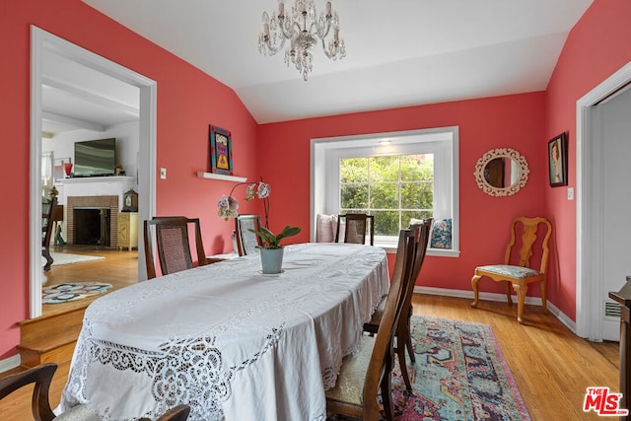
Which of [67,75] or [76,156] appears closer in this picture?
[67,75]

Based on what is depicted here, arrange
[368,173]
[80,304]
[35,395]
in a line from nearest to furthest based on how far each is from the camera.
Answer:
[35,395]
[80,304]
[368,173]

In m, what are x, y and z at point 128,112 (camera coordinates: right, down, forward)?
(-3.12, -1.63, 5.09)

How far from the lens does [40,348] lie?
2010 mm

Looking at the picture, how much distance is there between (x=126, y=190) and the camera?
609cm

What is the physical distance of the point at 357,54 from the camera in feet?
10.4

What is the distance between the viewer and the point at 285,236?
5.09ft

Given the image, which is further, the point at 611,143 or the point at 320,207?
the point at 320,207

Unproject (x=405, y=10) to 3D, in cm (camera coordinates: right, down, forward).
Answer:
(76, -168, 255)

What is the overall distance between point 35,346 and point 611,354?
406cm

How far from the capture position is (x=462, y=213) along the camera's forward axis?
3.63 meters

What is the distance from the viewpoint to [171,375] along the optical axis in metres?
0.81

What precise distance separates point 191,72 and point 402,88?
94.8 inches

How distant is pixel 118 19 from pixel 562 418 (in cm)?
409

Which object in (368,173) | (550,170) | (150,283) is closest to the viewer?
(150,283)

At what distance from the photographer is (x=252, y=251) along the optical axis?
269 cm

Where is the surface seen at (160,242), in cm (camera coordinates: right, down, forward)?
(-93, 19, 183)

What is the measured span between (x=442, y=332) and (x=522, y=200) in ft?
6.14

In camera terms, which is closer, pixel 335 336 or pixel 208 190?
pixel 335 336

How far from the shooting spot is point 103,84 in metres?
3.96

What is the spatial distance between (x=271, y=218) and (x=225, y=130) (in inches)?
55.9

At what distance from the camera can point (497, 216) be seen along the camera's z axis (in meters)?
3.50

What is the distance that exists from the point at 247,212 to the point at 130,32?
2.48m
